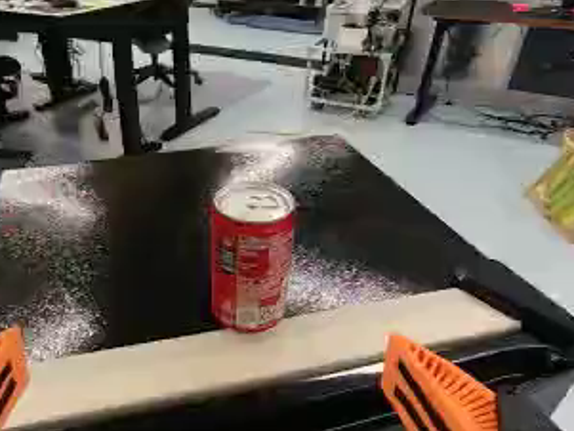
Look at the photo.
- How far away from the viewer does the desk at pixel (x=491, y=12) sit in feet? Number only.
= 9.5
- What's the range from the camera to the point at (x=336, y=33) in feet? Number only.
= 10.2
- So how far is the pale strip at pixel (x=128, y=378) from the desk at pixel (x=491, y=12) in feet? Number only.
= 10.3
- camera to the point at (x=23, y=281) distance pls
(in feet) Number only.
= 1.2
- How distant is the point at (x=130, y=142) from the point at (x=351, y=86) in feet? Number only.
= 5.1
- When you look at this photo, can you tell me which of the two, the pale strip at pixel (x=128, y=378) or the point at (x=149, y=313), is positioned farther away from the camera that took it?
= point at (x=149, y=313)
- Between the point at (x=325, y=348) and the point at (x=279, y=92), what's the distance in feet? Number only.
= 11.0
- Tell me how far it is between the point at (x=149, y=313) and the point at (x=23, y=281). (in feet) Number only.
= 0.4
